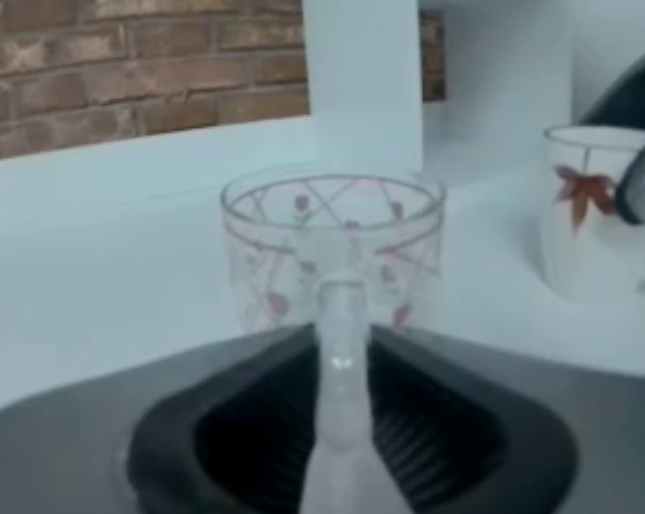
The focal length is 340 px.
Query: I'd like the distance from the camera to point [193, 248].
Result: 0.292 m
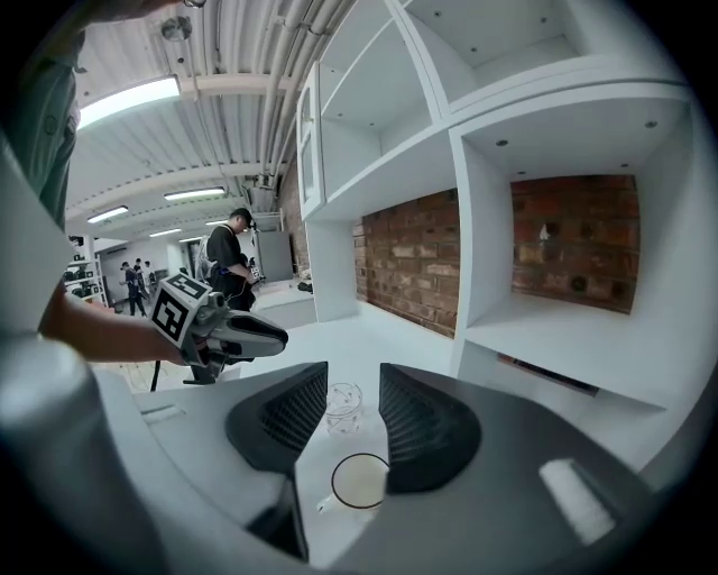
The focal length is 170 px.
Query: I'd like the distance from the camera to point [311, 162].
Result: 0.582 m
